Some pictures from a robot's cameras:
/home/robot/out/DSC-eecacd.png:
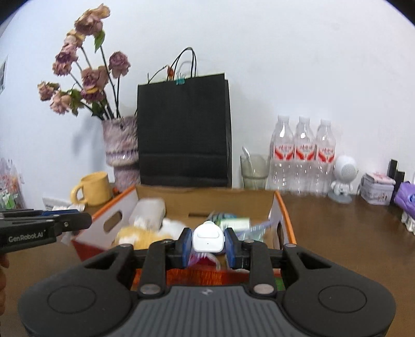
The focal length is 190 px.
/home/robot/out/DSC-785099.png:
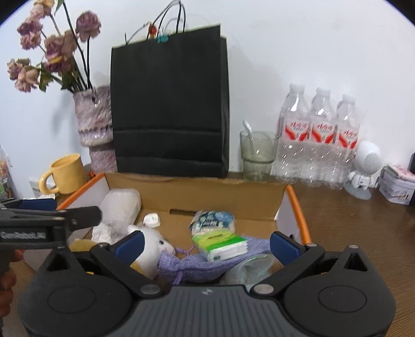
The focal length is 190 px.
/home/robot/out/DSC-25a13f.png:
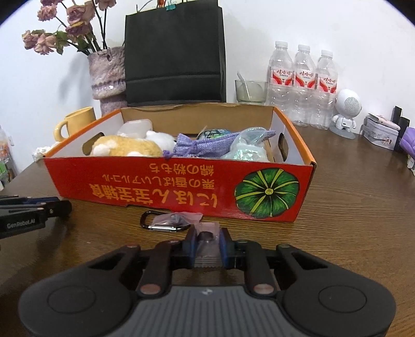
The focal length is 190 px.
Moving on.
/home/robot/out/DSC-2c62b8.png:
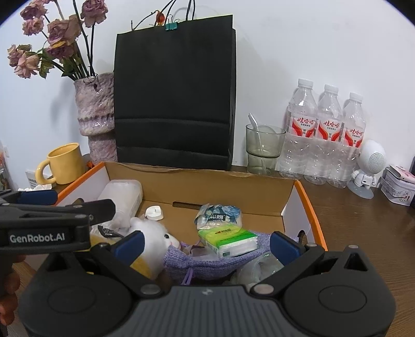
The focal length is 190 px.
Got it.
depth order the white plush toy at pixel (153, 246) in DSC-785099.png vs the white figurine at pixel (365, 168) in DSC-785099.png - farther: The white figurine
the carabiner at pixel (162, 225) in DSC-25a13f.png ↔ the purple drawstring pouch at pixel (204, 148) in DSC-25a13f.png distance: 0.105 metres
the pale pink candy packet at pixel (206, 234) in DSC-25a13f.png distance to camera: 0.128 metres
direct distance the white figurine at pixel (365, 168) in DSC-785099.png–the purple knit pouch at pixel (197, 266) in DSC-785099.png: 0.427 metres
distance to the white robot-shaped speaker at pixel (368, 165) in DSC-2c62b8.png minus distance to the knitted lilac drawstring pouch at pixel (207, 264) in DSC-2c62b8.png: 0.169 metres
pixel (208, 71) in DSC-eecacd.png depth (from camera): 0.501 metres
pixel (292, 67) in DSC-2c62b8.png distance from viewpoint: 0.337 metres
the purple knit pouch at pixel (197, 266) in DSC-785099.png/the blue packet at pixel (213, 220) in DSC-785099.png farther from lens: The blue packet
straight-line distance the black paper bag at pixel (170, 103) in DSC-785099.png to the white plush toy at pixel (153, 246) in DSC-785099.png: 0.262 metres
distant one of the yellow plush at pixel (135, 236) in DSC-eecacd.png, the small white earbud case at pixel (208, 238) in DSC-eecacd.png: The yellow plush
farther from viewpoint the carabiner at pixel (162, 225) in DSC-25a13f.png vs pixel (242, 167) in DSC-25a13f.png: The carabiner at pixel (162, 225) in DSC-25a13f.png
